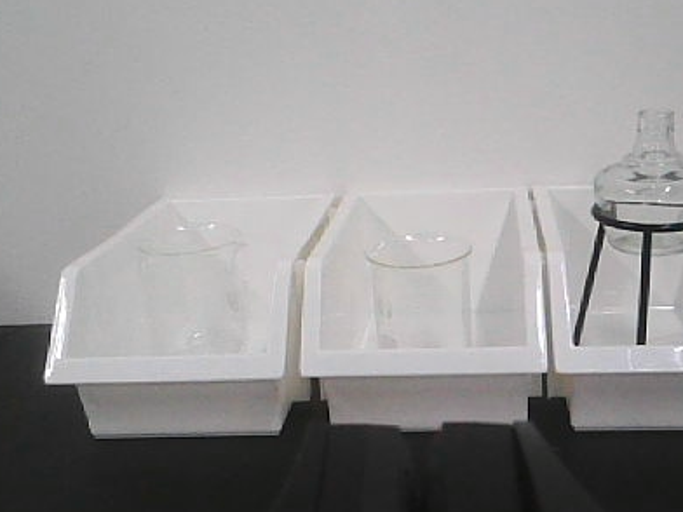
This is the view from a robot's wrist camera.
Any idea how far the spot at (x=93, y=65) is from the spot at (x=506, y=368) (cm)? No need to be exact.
44 cm
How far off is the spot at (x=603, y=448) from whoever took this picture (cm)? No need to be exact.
52 cm
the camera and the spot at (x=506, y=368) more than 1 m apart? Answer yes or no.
no
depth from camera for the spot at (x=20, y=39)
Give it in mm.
736 mm
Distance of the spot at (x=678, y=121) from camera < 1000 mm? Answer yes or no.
yes
